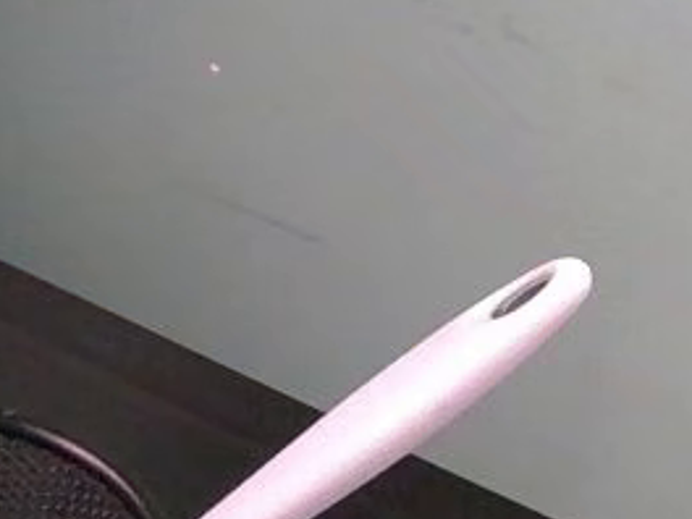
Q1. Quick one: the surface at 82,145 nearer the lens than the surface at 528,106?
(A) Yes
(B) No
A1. (B) No

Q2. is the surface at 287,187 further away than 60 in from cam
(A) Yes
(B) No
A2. (B) No

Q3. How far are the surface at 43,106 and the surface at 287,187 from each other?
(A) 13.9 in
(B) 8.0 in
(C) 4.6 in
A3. (B) 8.0 in

